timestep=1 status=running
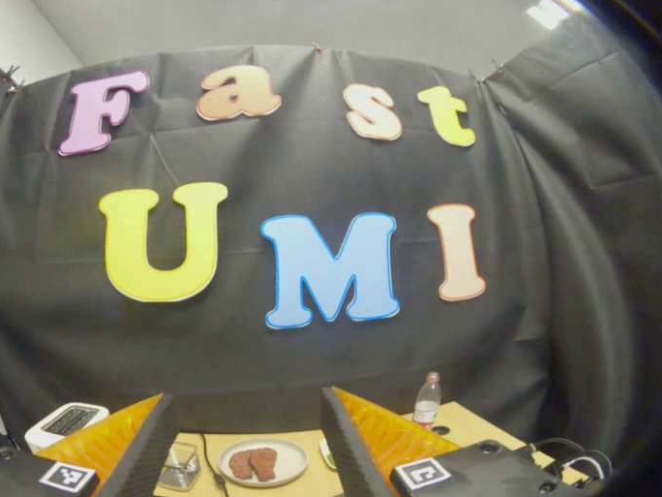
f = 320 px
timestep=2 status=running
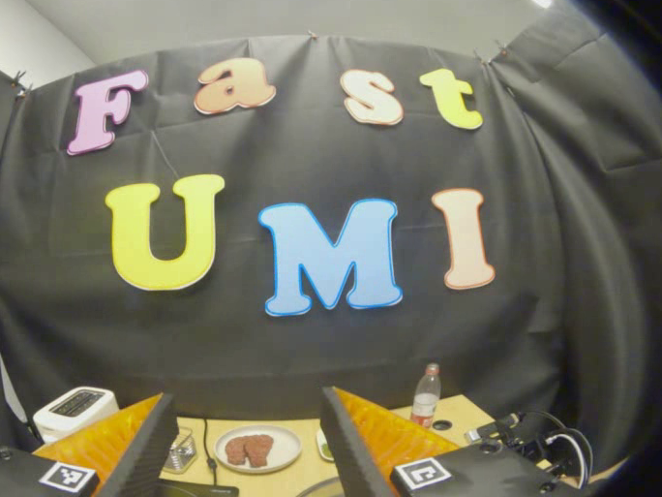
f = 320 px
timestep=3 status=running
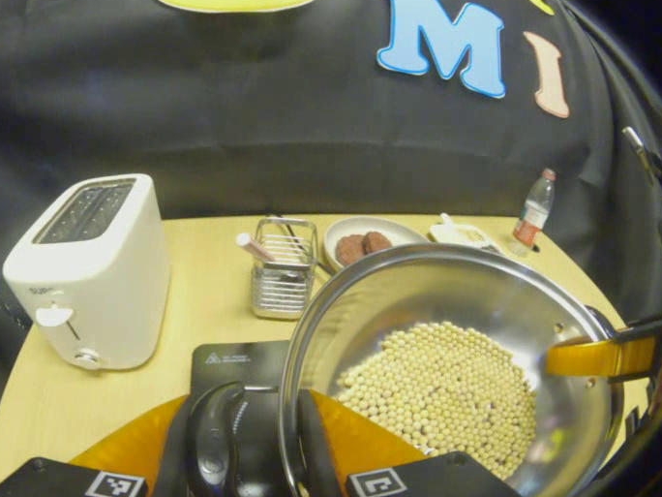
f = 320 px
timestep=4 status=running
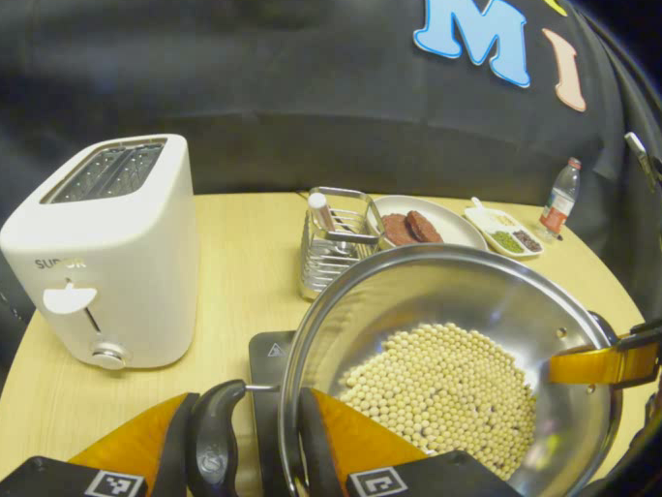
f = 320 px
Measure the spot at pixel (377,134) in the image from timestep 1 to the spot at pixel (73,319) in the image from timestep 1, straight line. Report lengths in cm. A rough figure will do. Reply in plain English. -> About 115 cm.
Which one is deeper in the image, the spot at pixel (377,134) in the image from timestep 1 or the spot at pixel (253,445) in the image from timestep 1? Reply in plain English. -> I'd go with the spot at pixel (377,134) in the image from timestep 1.
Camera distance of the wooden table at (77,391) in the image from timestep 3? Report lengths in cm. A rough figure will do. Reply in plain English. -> Close to 23 cm.
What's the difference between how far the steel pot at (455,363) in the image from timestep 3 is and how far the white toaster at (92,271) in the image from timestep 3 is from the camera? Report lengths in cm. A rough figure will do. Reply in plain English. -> Roughly 4 cm.
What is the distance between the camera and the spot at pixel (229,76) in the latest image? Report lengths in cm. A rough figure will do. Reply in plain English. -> Maybe 41 cm.
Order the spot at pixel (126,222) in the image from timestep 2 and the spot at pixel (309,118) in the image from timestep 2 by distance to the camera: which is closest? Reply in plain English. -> The spot at pixel (126,222) in the image from timestep 2 is nearer the lens.
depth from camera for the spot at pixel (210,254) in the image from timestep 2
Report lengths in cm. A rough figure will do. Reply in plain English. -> Depth: 78 cm.
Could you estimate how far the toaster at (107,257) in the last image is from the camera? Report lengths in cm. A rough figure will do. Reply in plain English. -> 15 cm, roughly.
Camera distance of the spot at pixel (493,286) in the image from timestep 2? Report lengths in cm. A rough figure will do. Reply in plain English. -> 94 cm.
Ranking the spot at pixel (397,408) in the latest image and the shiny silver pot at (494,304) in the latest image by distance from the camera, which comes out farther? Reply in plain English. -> Probably the shiny silver pot at (494,304) in the latest image.
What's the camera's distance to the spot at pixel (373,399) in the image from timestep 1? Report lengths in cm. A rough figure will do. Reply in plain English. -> The spot at pixel (373,399) in the image from timestep 1 sits about 87 cm away.
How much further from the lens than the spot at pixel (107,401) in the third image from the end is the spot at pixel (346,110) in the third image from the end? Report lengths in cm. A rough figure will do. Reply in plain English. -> Approximately 38 cm.
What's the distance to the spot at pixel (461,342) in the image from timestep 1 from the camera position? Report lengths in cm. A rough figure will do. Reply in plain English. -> It's about 96 cm away.
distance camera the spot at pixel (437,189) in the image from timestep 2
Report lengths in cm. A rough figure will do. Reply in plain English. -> 94 cm.
